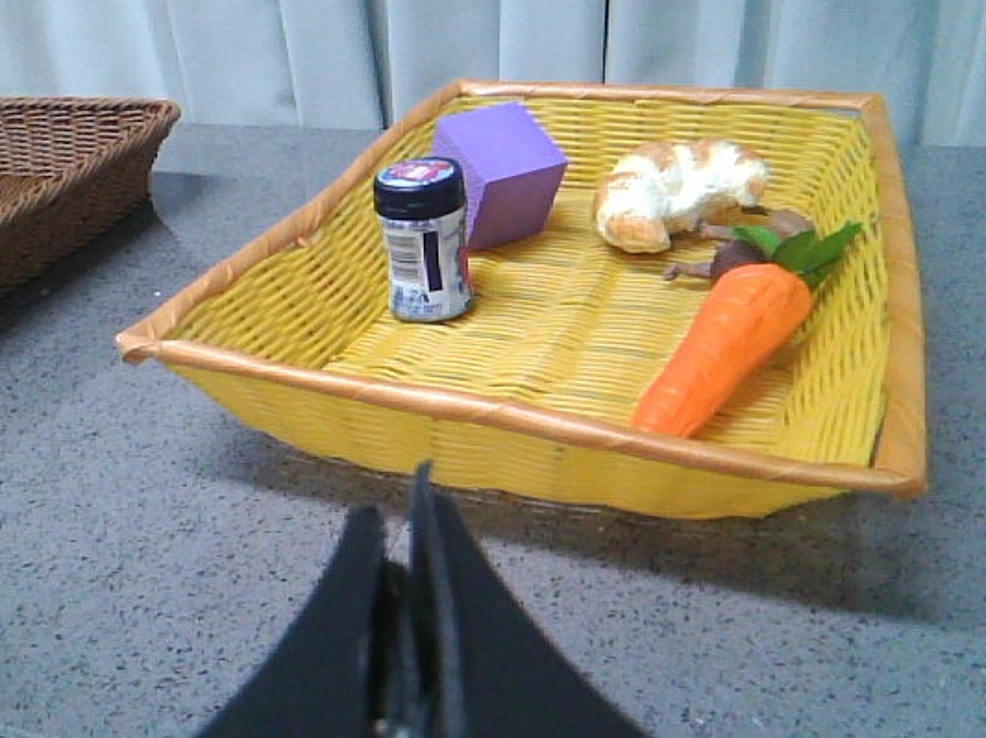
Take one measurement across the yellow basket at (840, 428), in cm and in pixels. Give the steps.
Real span ≈ 29.8 cm
Edge pixels: (189, 286), (919, 310)
Span in pixels = sqrt((919 - 189)^2 + (310 - 286)^2) = 730 px
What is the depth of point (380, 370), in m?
0.45
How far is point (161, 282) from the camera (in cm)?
57.9
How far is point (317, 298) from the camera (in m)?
0.47
